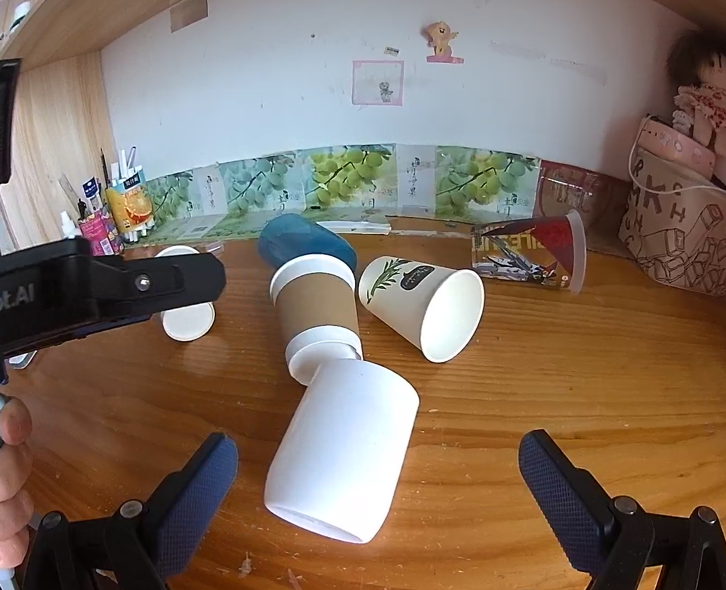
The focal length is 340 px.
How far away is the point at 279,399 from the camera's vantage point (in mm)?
237

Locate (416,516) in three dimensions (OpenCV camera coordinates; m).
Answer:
(0.029, 0.124, 0.159)

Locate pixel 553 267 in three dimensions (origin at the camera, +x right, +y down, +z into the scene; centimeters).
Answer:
(18.1, -3.1, 28.7)

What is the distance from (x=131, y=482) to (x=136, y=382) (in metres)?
0.107

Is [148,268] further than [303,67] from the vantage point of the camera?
No

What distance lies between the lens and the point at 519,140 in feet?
1.362

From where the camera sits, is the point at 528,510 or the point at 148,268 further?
the point at 528,510

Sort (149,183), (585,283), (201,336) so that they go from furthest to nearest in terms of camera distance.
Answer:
(149,183) > (585,283) > (201,336)

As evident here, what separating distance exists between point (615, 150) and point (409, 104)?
319 millimetres

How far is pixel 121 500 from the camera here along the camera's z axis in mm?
162

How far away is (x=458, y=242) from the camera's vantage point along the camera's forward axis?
0.419m

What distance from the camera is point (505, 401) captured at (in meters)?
0.219

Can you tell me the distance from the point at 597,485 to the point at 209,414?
0.809 ft

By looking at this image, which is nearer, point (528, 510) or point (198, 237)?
point (528, 510)

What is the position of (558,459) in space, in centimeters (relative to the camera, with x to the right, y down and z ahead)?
(5.6, 4.6, 7.6)

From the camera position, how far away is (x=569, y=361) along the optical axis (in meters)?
0.242

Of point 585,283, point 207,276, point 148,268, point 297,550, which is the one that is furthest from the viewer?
point 585,283

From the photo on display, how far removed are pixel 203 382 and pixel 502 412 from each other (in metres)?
0.237

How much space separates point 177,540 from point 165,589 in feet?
0.078

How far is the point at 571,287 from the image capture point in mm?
294

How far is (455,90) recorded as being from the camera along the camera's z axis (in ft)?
1.305

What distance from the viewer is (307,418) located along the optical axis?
0.160 meters

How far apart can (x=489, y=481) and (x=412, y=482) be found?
0.048 m
